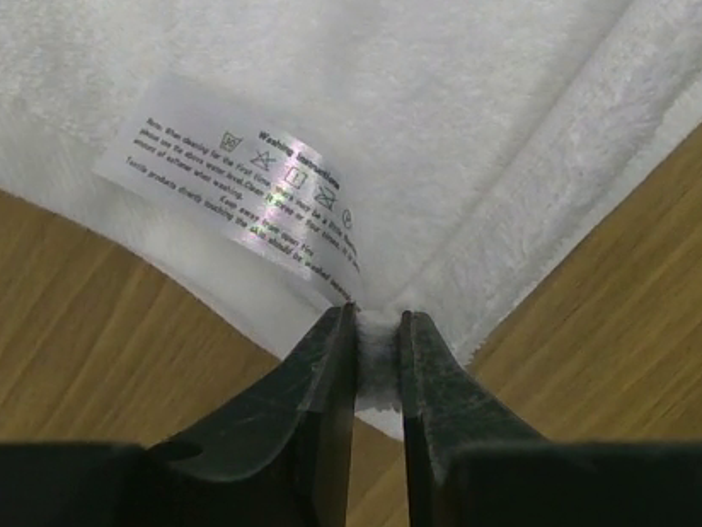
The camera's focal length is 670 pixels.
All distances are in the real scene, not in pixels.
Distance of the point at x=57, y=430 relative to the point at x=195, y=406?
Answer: ~46 millimeters
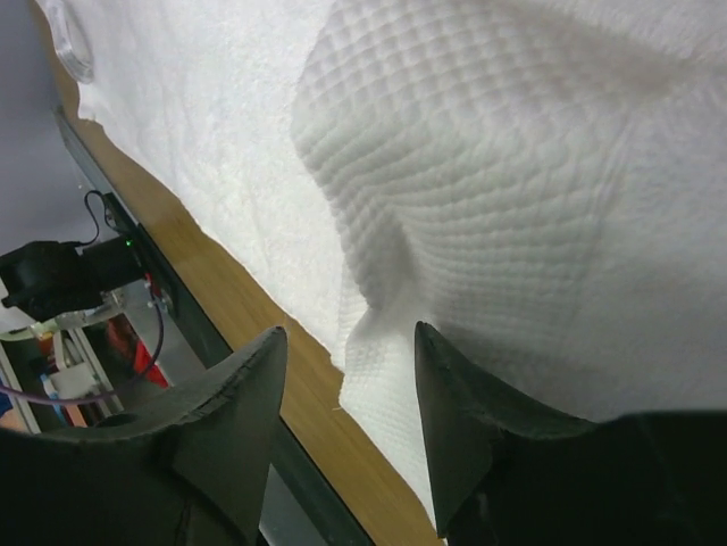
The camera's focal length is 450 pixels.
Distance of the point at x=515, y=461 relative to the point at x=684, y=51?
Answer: ~88 millimeters
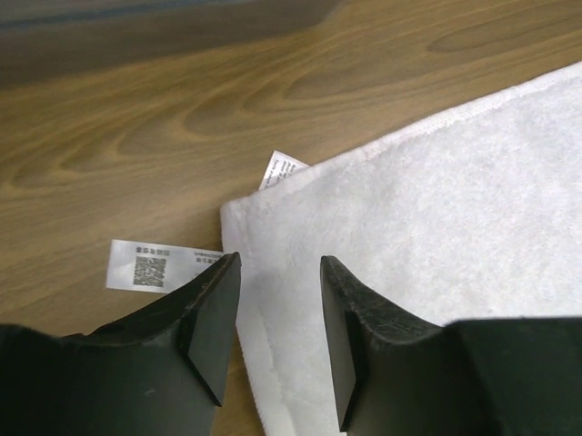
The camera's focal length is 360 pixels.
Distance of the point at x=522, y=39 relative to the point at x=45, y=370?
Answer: ~289 millimeters
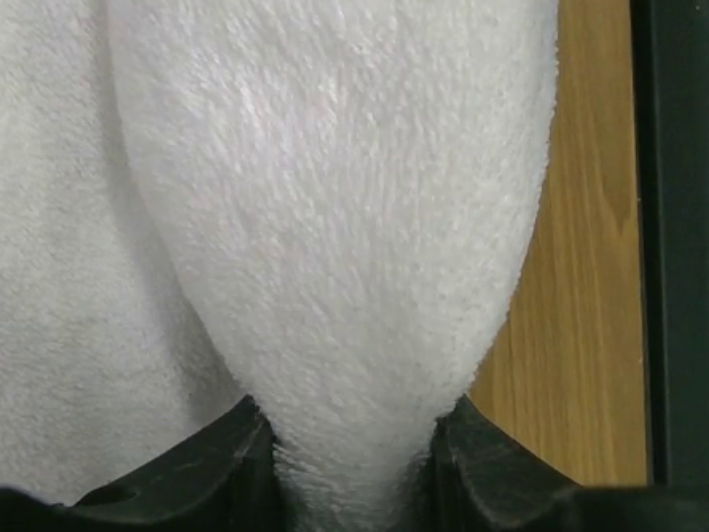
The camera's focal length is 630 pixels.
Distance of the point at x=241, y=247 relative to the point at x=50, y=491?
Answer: ~69 millimeters
